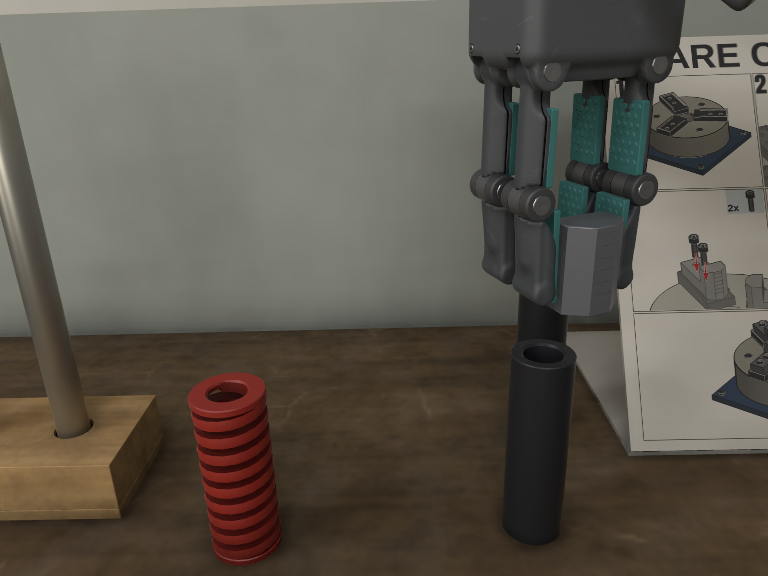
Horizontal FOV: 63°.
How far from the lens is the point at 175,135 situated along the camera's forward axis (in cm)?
56.7

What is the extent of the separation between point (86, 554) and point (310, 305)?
1.037 ft

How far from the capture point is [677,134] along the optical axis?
456mm

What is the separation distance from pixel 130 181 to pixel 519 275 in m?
0.422

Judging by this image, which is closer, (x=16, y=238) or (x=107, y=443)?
(x=16, y=238)

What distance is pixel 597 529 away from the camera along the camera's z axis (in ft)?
1.198

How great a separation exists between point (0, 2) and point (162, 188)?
19.7 cm

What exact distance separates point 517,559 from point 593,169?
0.215 metres

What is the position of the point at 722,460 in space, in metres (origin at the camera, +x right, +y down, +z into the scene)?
(0.228, 0.116, 0.421)

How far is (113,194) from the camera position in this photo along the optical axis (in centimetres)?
58.8

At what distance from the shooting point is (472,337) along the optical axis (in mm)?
605

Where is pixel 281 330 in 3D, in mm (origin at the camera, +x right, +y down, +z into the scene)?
(-105, 43, 638)

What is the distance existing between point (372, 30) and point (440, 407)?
32.1cm

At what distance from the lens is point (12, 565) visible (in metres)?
0.353

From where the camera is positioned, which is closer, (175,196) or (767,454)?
(767,454)

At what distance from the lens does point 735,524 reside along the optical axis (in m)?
0.366

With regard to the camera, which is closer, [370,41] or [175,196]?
[370,41]

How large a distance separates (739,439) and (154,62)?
1.791 feet

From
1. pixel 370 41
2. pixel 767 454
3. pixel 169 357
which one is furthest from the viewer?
pixel 169 357

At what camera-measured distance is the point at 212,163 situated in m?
0.576

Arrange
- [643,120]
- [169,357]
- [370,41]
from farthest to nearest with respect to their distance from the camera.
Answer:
[169,357], [370,41], [643,120]

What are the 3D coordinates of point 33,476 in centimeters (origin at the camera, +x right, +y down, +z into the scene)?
(-21.0, 11.3, 37.4)

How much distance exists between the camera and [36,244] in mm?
357
